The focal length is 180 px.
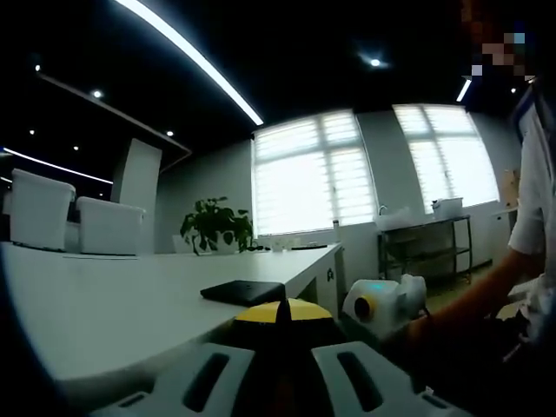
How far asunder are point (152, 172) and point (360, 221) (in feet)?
11.12

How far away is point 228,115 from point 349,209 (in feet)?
8.02

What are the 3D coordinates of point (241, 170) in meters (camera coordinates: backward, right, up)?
(-2.924, -0.690, 0.672)

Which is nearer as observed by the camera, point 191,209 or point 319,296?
point 319,296

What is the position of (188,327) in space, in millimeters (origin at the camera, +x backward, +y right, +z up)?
(-65, -45, -55)

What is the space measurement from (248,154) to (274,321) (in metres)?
3.10

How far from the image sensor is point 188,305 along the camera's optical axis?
9.8cm

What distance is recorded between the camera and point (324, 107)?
2.61 metres

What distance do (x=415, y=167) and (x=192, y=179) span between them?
153.79 inches

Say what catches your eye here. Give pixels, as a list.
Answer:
- counter [112, 300]
- blinded windows [351, 178]

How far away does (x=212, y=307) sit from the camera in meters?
0.10

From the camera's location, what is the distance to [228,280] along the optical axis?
0.19m

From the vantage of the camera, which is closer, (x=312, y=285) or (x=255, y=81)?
(x=312, y=285)

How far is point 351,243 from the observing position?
2101mm

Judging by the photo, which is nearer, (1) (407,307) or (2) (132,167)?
(1) (407,307)

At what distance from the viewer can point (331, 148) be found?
2.50m

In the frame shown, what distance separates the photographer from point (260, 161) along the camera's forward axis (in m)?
2.89

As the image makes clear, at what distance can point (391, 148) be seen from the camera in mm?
2146
